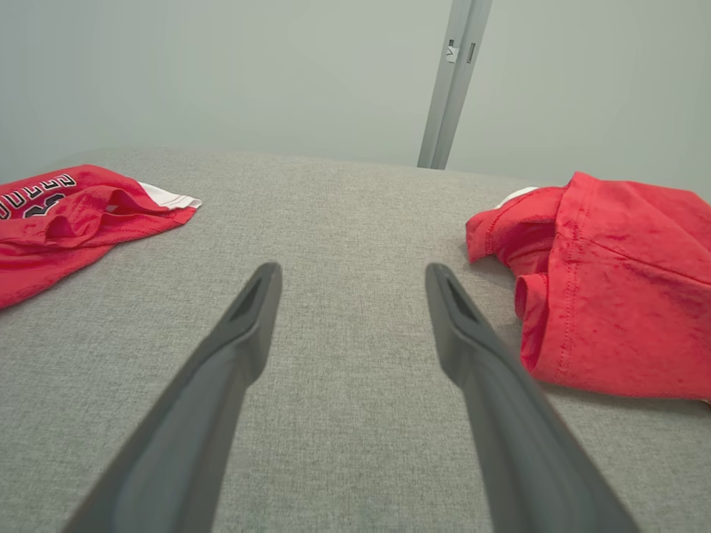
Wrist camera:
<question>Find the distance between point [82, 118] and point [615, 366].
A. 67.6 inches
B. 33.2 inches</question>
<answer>B.</answer>
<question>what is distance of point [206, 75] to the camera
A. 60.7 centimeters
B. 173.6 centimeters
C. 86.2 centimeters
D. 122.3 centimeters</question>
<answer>A.</answer>
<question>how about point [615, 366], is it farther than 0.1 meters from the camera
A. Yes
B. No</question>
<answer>A.</answer>
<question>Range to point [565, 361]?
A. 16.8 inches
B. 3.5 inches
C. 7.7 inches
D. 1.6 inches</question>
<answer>C.</answer>
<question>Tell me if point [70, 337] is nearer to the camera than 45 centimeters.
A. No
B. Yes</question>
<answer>B.</answer>
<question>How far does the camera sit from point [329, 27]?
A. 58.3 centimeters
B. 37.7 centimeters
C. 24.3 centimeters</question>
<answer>A.</answer>
